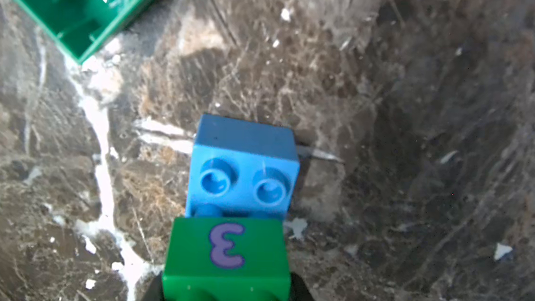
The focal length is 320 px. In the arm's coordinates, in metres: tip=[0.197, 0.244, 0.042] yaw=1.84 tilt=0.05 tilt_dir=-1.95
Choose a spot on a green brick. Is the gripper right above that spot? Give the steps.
Green brick: at (227, 256)
Spot straight below the gripper: (224, 286)
Error right in the picture ≈ 0.000 m
Error up in the picture ≈ 0.020 m
Picture right, in the arm's axes = (cos(yaw), sin(yaw)) = (cos(1.84), sin(1.84)) = (-0.266, 0.964)
Picture up, in the arm's axes = (-sin(yaw), cos(yaw)) = (-0.964, -0.266)
Move = error right * picture right + error up * picture up = 0.000 * (-0.266, 0.964) + 0.020 * (-0.964, -0.266) = (-0.019, -0.005) m
Target = tip + move = (0.197, 0.244) + (-0.019, -0.005) = (0.178, 0.239) m
Distance to move = sqrt((-0.019)^2 + (-0.005)^2) = 0.01965 m
Lined up (within 0.02 m)? 0.01965 < 0.02, so yes
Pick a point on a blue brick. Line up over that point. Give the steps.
Blue brick: at (242, 166)
Spot straight below the gripper: (224, 286)
Error right in the picture ≈ 0.004 m
Error up in the picture ≈ 0.032 m
Picture right, in the arm's axes = (cos(yaw), sin(yaw)) = (cos(1.84), sin(1.84)) = (-0.266, 0.964)
Picture up, in the arm's axes = (-sin(yaw), cos(yaw)) = (-0.964, -0.266)
Move = error right * picture right + error up * picture up = 0.004 * (-0.266, 0.964) + 0.032 * (-0.964, -0.266) = (-0.032, -0.005) m
Target = tip + move = (0.197, 0.244) + (-0.032, -0.005) = (0.165, 0.239) m
Distance to move = sqrt((-0.032)^2 + (-0.005)^2) = 0.032 m
Lined up already (within 0.02 m)? 0.032 >= 0.02, so no
